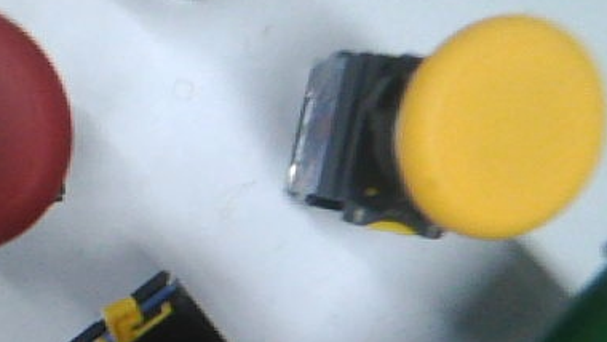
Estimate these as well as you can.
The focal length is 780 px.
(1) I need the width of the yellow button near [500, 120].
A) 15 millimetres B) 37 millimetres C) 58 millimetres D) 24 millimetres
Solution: B
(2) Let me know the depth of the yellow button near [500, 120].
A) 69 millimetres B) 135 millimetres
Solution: B
